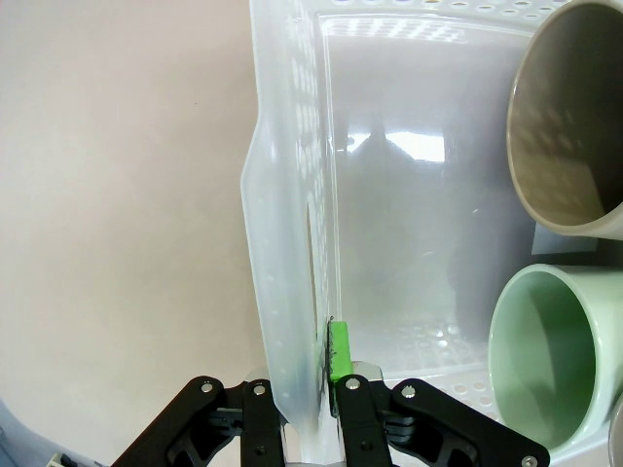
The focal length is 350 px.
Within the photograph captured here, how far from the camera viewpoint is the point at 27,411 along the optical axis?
293 millimetres

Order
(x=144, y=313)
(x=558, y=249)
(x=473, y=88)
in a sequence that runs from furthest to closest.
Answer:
(x=144, y=313)
(x=558, y=249)
(x=473, y=88)

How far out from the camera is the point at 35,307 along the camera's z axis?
0.731 feet

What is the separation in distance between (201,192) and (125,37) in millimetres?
96

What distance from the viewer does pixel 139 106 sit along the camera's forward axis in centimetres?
16.1

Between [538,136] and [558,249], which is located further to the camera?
[558,249]

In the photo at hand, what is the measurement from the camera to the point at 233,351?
0.21m

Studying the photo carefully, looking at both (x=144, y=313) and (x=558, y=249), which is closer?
(x=558, y=249)

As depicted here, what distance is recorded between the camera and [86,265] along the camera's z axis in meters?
0.20

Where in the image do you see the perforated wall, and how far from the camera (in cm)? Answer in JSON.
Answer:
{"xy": [292, 243], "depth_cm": 8.4}

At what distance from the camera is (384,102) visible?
152mm

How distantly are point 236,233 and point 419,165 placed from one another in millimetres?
98

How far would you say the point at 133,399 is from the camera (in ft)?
0.78

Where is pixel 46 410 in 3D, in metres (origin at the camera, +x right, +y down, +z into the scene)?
(-0.295, 0.191, 0.279)

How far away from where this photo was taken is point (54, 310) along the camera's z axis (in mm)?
220

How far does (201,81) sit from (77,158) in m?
0.09

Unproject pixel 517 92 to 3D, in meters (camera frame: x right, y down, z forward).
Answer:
(0.094, -0.066, 0.132)

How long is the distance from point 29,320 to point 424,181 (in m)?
0.32
